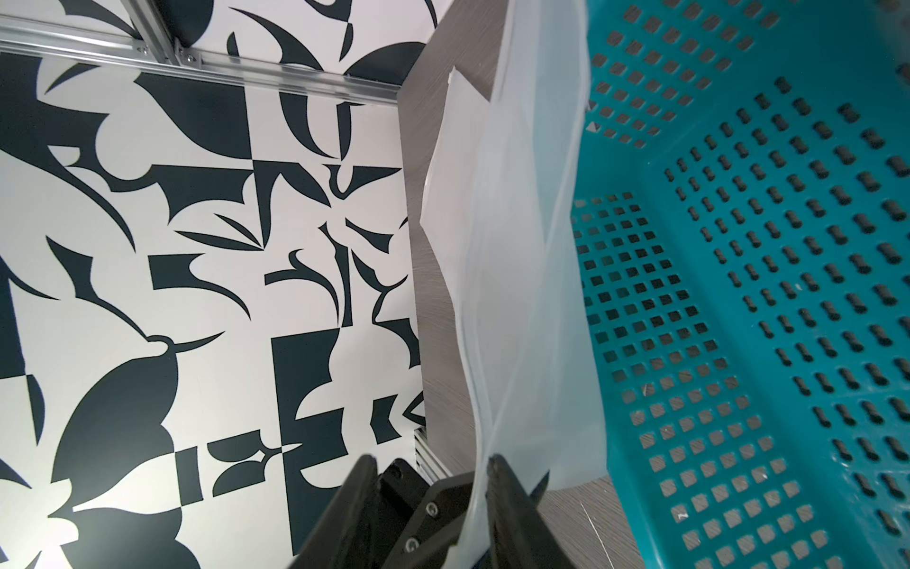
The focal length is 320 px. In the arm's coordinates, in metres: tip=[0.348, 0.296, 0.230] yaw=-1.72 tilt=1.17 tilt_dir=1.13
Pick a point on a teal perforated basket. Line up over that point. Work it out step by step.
Teal perforated basket: pixel (741, 224)
Where the gripper would land: (784, 356)
Gap right in the image ≈ -0.029 m
Gap up in the image ≈ 0.067 m
Image right, in the arm's axes = (cos(yaw), sin(yaw)) = (cos(-1.72), sin(-1.72)) = (-0.149, -0.989)
Image up, in the arm's axes = (-sin(yaw), cos(yaw)) = (0.989, -0.149)
Move = gap right · image right + gap up · image up = -0.029 · (-0.149, -0.989) + 0.067 · (0.989, -0.149) = (0.071, 0.019) m
Goal = tip + move = (0.348, 0.296) + (0.071, 0.019) = (0.419, 0.315) m
Length of the move = √(0.071² + 0.019²) = 0.073 m
Lined up before the move (within 0.02 m)? 0.073 ≥ 0.02, so no
